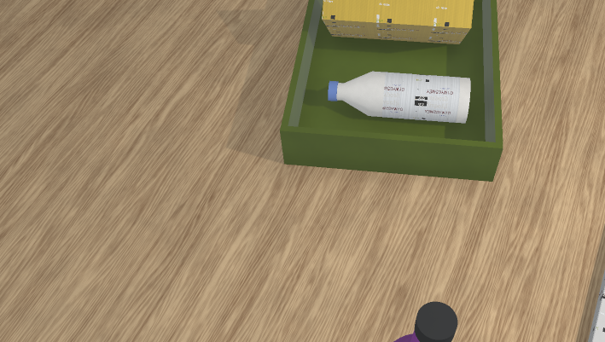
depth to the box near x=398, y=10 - 92.0 cm
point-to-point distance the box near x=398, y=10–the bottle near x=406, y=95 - 12.3 cm
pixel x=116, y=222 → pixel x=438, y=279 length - 44.4 cm
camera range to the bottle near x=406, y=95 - 92.1 cm
